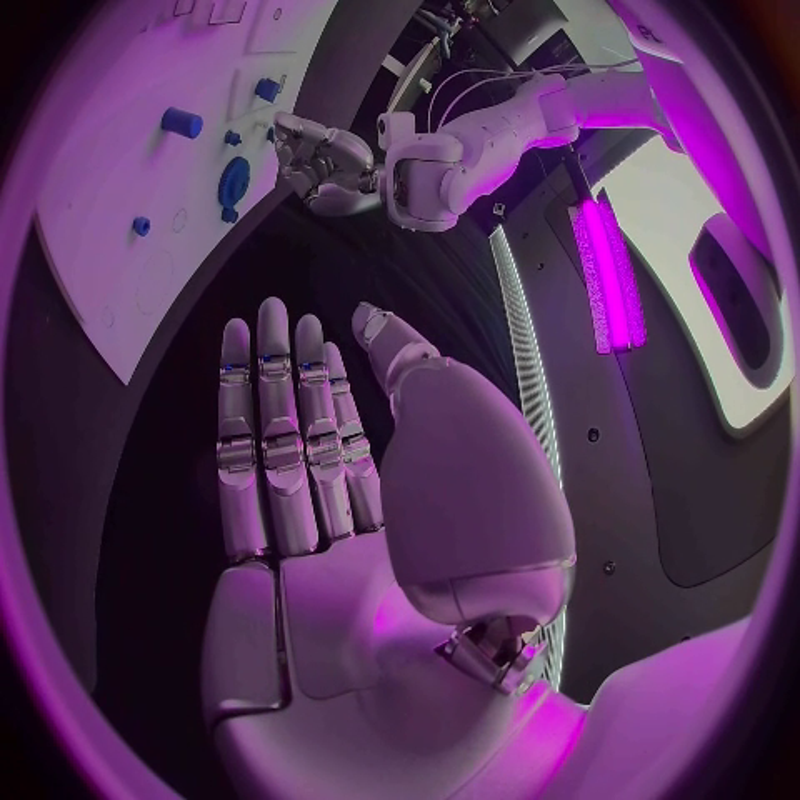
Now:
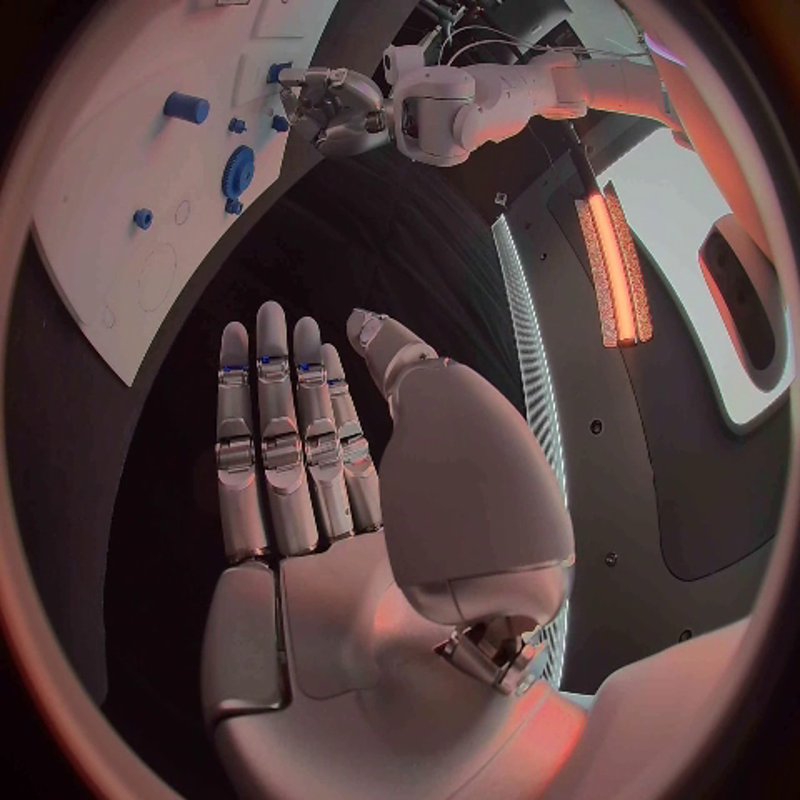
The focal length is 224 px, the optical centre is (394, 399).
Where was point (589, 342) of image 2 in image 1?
[584, 350]
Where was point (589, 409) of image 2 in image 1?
[586, 416]
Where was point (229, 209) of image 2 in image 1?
[225, 217]
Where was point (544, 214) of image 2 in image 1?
[540, 223]
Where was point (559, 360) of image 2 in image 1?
[555, 369]
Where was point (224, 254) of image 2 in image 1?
[220, 261]
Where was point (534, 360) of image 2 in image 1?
[530, 368]
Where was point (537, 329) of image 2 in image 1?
[534, 337]
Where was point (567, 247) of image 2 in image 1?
[563, 256]
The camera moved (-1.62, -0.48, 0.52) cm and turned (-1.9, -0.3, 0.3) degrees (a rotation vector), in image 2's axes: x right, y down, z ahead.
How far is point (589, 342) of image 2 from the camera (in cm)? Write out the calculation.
Match in image 1: (584, 350)
Lens distortion: too large to triangulate
Depth ≈ 126.7 cm
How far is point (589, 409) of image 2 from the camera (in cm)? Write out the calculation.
Match in image 1: (586, 416)
Lens distortion: too large to triangulate
Depth ≈ 119.9 cm
